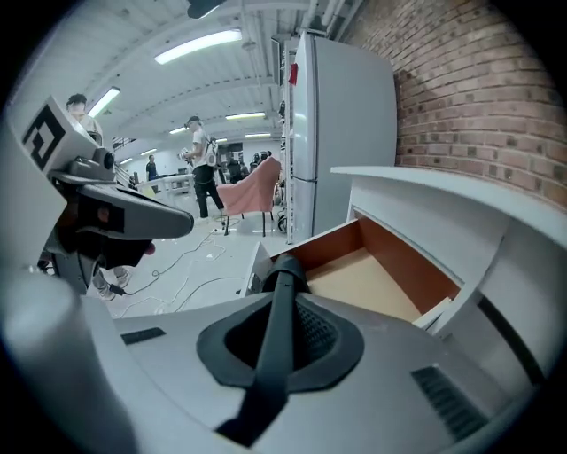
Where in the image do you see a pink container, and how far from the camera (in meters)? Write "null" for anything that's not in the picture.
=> null
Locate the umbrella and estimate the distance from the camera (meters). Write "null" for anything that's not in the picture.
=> null
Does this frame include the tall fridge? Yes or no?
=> yes
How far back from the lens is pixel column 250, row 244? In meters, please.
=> about 1.42m
